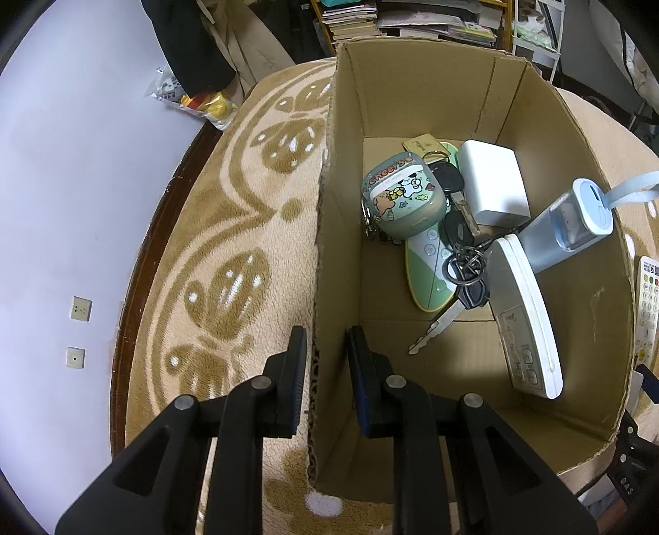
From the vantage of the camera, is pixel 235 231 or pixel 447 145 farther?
pixel 235 231

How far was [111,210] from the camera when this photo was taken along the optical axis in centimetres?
68.6

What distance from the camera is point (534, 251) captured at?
0.355 feet

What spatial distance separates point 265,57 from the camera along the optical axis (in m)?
0.683

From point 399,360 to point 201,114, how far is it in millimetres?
1111

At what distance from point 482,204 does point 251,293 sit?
204mm

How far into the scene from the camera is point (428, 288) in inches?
6.65

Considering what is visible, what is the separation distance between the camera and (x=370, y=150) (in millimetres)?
214

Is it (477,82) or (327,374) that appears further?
(477,82)

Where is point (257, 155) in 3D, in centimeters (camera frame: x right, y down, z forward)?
(-8.5, -14.1, 28.7)

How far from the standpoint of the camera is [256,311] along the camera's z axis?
0.217 meters

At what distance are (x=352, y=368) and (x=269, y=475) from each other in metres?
0.170

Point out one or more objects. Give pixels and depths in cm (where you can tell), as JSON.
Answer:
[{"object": "open cardboard box", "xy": [412, 82], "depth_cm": 14.7}, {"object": "white remote", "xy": [523, 321], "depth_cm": 11.6}, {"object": "cartoon earbud case", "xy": [401, 202], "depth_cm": 15.6}, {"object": "green remote", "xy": [428, 268], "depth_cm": 17.0}, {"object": "pale blue bottle", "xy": [572, 226]}, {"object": "white charger block", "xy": [492, 185], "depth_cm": 14.8}]

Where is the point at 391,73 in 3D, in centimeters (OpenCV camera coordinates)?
(4.8, -14.4, 14.2)

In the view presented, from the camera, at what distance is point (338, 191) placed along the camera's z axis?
109mm

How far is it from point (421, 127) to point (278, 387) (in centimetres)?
22.8

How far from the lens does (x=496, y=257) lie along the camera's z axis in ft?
0.438

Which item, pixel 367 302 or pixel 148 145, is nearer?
pixel 367 302
